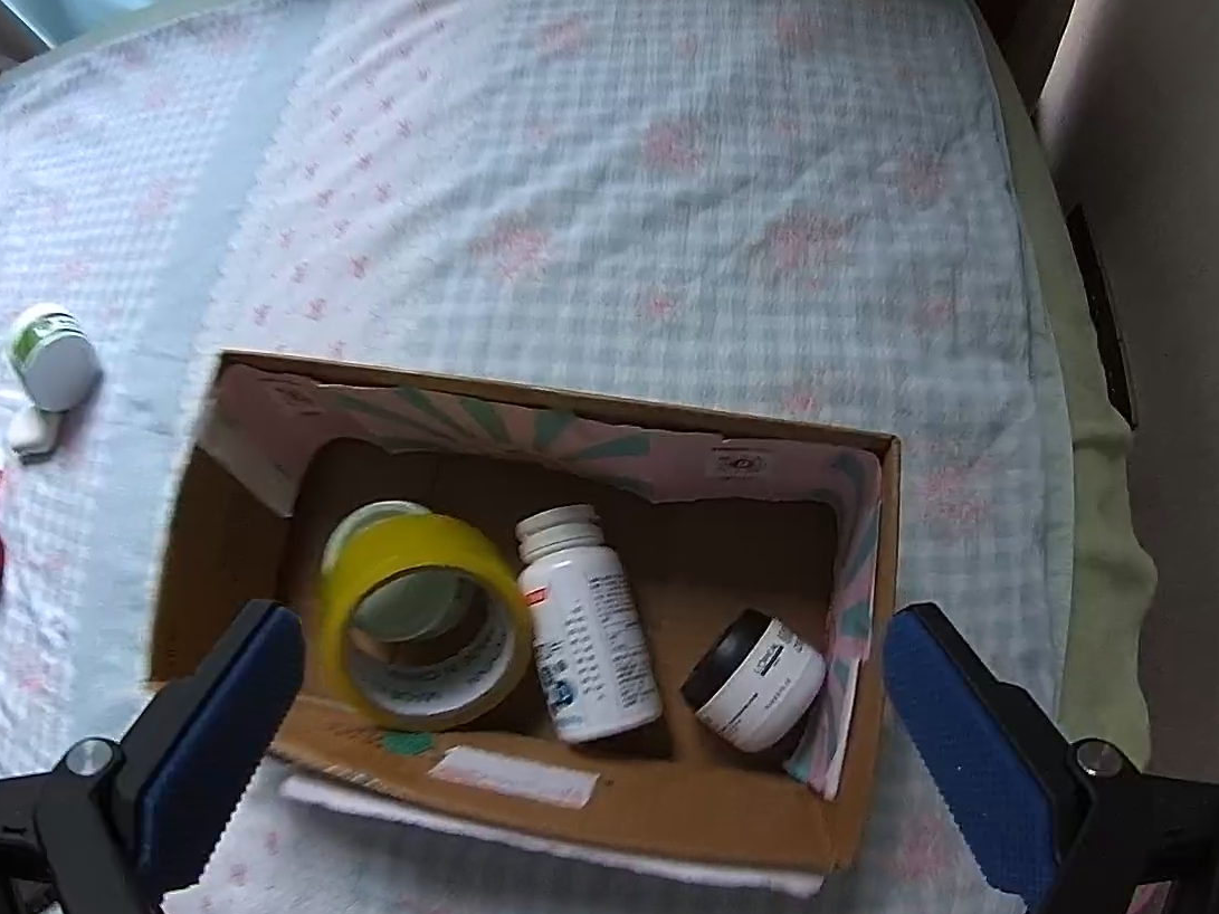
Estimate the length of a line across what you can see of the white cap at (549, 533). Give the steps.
True span ≈ 3.8 cm
Endpoints: (519, 542), (596, 520)
Span in pixels = √((596 − 519)² + (542 − 520)²) = 80 px
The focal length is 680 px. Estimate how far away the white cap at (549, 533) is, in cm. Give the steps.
Depth = focal length × true span / span in pixels = 680 × 3.8 / 80 = 32.3 cm
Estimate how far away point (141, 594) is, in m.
0.374
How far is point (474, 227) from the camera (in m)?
0.422
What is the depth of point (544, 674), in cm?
29.2
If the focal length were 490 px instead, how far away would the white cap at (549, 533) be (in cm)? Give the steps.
Depth = focal length × true span / span in pixels = 490 × 3.8 / 80 = 23.3 cm
